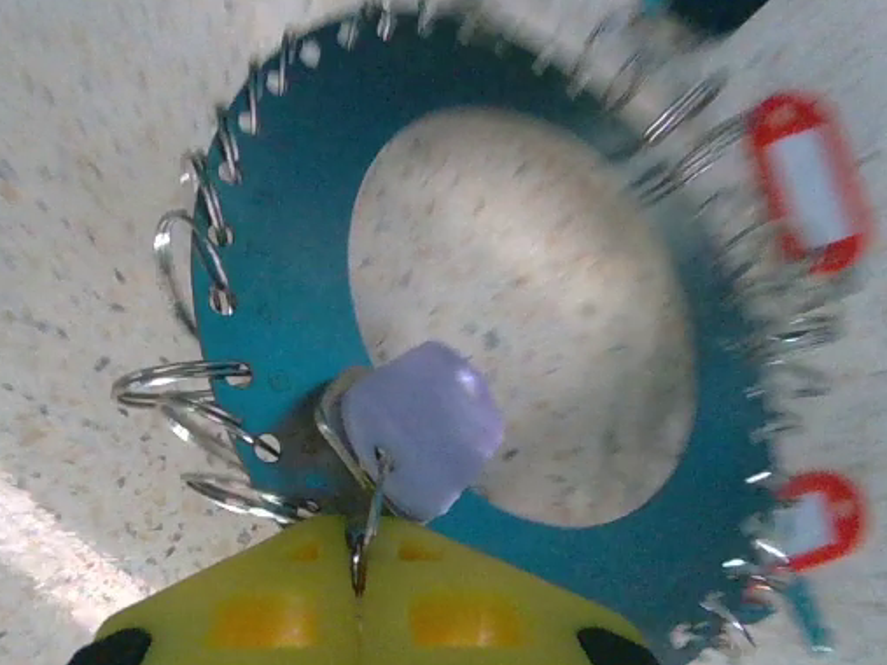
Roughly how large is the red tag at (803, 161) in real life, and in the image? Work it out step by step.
True size ≈ 5.0 cm
Edges: (781, 93), (840, 270)
Size in the image = √((840 − 781)² + (270 − 93)²) = 187 px
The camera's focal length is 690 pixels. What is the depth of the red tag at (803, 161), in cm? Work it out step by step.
Distance from the camera = focal length × true size / size in the image = 690 × 5.0 / 187 = 18.4 cm
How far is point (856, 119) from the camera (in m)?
0.183
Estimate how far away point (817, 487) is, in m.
0.178
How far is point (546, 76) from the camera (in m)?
0.178
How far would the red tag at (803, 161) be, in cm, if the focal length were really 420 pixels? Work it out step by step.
Distance from the camera = focal length × true size / size in the image = 420 × 5.0 / 187 = 11.2 cm
